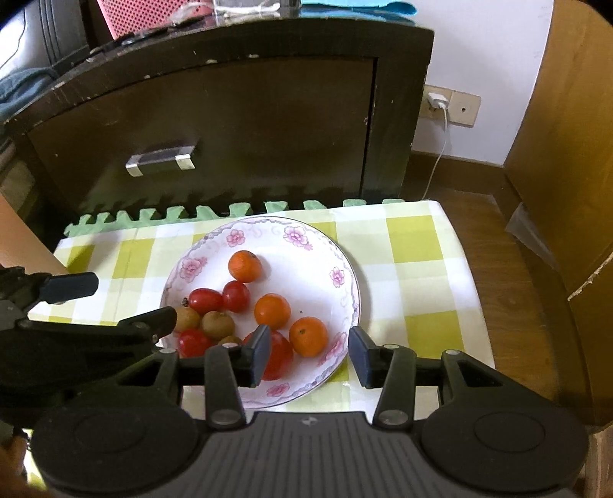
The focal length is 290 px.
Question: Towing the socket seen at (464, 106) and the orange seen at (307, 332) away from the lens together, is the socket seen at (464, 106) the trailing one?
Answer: no

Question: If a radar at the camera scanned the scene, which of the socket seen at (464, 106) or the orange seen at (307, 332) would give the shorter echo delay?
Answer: the orange

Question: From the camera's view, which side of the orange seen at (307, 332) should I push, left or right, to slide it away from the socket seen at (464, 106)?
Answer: right

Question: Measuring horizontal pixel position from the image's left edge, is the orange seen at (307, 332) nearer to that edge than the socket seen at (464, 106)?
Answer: yes

